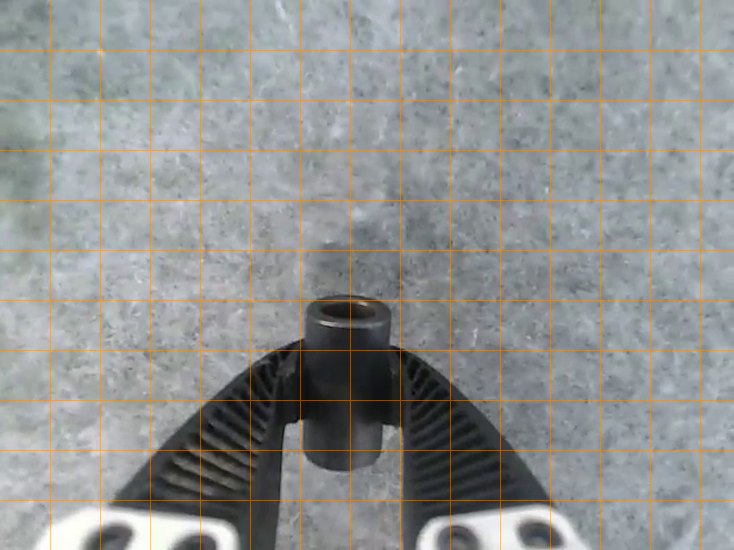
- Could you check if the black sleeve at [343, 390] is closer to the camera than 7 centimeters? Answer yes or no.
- No
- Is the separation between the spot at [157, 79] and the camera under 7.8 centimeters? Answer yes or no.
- No
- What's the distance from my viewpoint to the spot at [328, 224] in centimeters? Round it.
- 14 centimeters
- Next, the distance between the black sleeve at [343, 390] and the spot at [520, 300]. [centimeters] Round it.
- 6 centimeters
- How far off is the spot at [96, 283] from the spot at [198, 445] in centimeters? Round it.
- 7 centimeters
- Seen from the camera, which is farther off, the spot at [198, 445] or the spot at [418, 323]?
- The spot at [418, 323]
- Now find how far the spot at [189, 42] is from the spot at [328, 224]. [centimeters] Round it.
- 6 centimeters
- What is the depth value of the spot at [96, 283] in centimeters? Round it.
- 14 centimeters
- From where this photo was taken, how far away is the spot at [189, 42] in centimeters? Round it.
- 14 centimeters
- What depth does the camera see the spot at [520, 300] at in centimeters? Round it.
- 15 centimeters
